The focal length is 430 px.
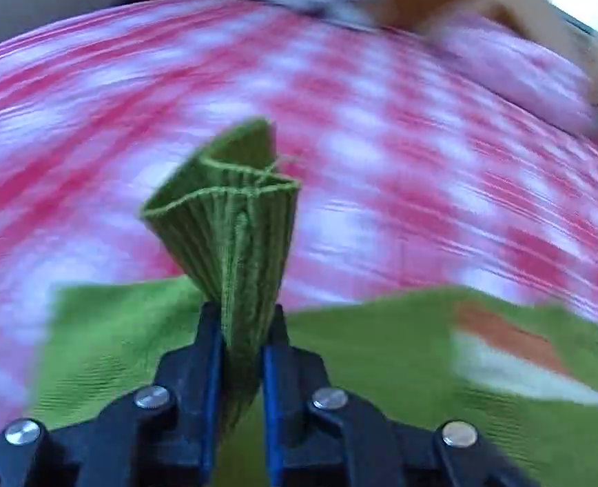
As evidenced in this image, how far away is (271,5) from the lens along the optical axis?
1.206m

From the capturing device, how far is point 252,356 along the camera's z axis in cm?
11.5

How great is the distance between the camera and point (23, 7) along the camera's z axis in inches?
44.49

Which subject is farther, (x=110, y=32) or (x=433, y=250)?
(x=110, y=32)

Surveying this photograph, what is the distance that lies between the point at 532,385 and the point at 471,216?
234mm

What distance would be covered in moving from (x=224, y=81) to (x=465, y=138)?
0.426m

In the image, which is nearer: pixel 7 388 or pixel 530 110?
pixel 7 388

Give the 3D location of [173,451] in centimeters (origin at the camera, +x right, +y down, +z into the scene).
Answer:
(-2.2, 4.0, 7.0)

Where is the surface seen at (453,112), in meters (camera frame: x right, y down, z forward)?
(0.327, -0.262, 0.804)

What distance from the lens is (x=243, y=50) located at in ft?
2.383

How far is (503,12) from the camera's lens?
136.0 centimetres

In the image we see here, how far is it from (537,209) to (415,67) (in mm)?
631

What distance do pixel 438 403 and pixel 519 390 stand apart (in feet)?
0.269

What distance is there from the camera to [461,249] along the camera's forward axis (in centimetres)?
40.9

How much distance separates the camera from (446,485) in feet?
0.211

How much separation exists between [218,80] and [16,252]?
0.414 metres

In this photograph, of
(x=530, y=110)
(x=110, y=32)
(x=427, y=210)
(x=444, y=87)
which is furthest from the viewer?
(x=530, y=110)

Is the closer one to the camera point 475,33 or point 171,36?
point 171,36

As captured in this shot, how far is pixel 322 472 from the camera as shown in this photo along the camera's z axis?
0.228 feet

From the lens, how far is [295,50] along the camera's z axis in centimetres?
82.8

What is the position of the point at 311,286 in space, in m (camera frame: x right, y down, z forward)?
(0.009, 0.032, 0.311)

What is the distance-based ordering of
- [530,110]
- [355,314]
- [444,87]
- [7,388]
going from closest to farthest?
[7,388] → [355,314] → [444,87] → [530,110]

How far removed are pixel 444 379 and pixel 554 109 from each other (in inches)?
48.57
